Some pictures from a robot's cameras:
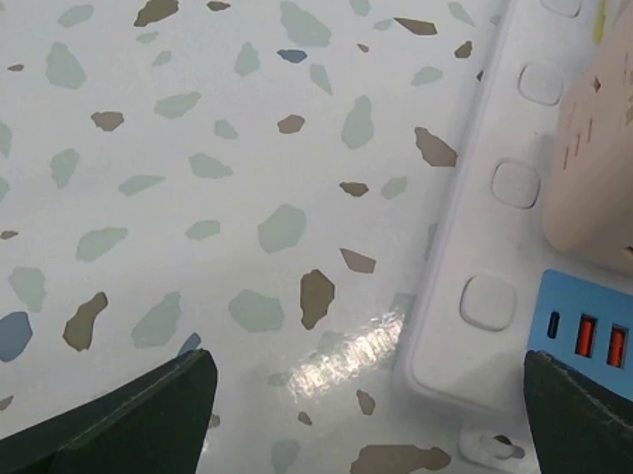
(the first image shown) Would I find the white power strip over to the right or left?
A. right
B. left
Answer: A
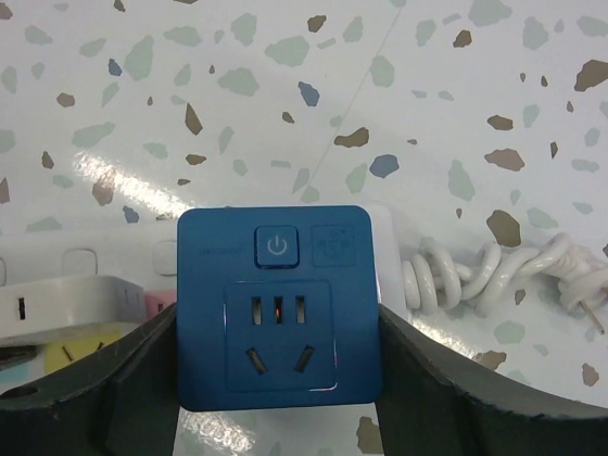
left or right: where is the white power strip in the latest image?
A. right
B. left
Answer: B
